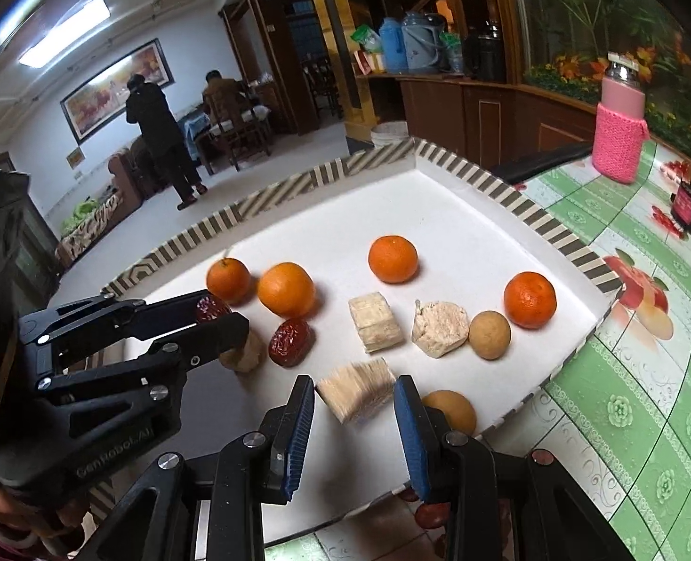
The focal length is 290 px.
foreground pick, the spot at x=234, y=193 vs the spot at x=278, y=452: spot at x=278, y=452
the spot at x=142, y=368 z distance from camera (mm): 86
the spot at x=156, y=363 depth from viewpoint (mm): 92
